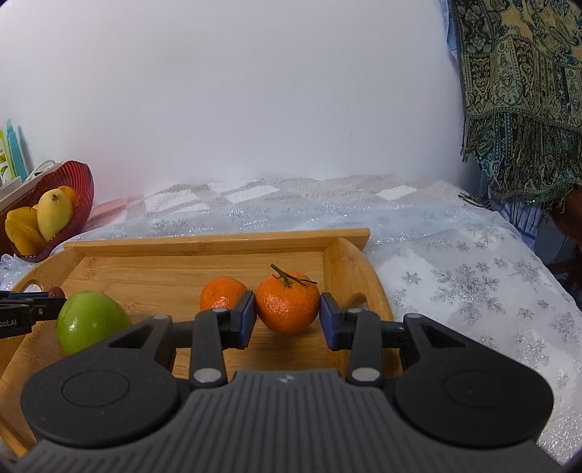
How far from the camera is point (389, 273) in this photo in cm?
22.3

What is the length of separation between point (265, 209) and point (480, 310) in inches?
10.27

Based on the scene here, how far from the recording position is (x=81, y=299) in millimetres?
133

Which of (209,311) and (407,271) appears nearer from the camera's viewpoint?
(209,311)

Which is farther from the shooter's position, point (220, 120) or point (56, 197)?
point (220, 120)

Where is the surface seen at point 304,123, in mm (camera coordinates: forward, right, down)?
(471, 29, -201)

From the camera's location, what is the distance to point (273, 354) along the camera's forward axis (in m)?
0.158

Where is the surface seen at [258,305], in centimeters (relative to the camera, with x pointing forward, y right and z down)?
(13.4, -1.5, 3.7)

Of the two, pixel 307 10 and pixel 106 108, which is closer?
pixel 307 10

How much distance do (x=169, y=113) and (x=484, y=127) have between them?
0.576m

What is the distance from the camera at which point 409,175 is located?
0.469m

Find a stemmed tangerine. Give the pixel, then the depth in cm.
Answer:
[288,306], 12.9 cm

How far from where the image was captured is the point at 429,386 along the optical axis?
4.8 centimetres

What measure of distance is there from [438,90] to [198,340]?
1.807 feet

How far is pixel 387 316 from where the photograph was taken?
131 millimetres

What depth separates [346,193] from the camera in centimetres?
39.2

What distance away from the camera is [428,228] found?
0.279 meters
